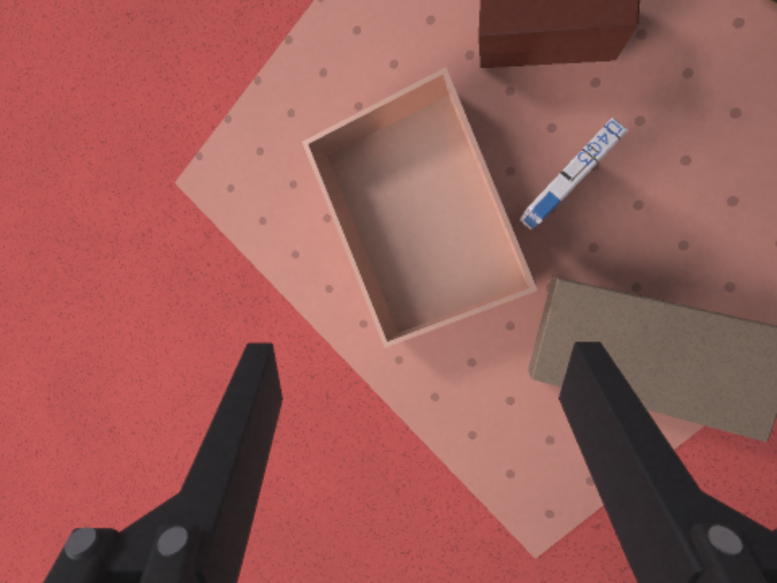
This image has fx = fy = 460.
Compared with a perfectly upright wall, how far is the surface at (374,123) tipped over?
2°
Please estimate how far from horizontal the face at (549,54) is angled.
90°
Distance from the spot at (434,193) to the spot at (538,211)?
0.073m
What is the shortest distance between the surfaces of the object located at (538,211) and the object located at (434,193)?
0.006m
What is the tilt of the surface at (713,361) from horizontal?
0°
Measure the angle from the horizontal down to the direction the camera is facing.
77°
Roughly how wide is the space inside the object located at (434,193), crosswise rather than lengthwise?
0.068m
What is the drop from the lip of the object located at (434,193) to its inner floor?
0.026m
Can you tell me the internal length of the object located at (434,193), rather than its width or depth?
0.100m
